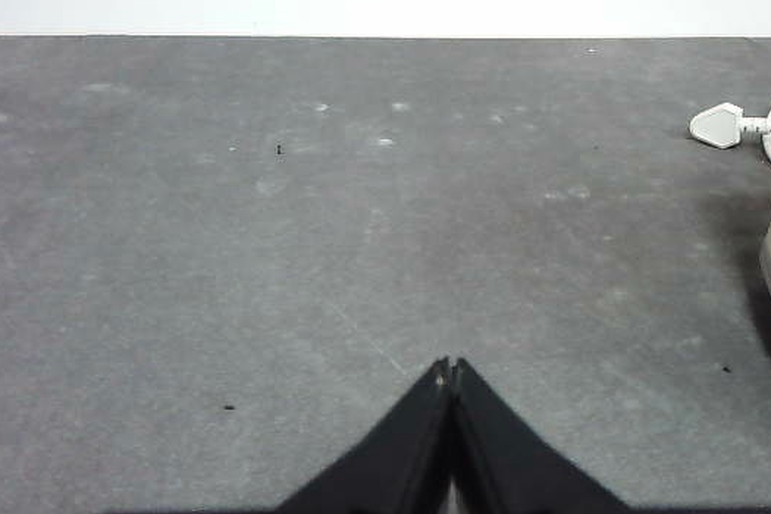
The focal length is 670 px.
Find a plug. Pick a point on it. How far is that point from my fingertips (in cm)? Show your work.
Where the fingertips would meet: pixel (450, 380), depth ≈ 13.3 cm
Plug: pixel (714, 127), depth ≈ 51.4 cm
Ahead = object depth - fingertip depth = 51.4 - 13.3 = 38.1 cm
Right of the fingertips ≈ 20.3 cm
Down from the fingertips ≈ -11.9 cm
Distance = sqrt(ahead^2 + right^2 + down^2) = sqrt(38.1^2 + 20.3^2 + (-11.9)^2) = 44.8 cm
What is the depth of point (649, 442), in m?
0.268
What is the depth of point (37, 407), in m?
0.271
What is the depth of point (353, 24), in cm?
71.7
